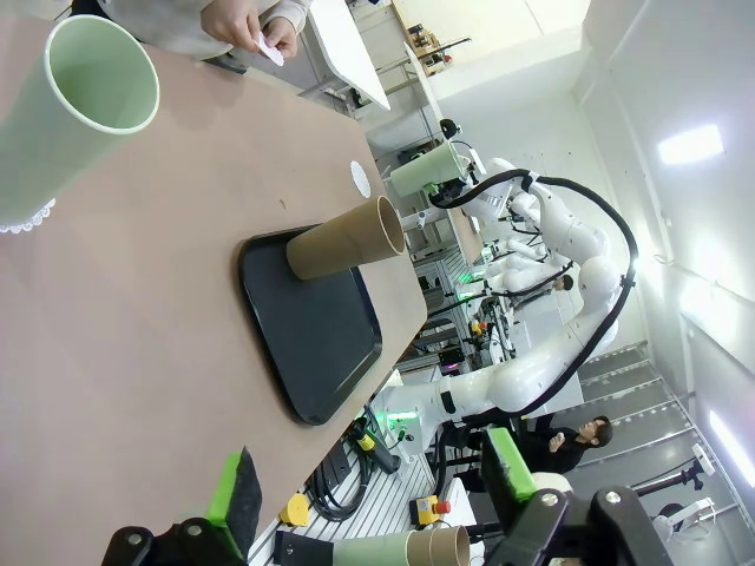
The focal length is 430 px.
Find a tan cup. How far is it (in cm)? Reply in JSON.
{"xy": [348, 235], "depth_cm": 55.8}
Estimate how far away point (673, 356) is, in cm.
367.2
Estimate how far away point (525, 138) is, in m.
4.456
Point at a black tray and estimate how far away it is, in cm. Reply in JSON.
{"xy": [313, 348], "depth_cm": 61.1}
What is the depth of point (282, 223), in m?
0.633
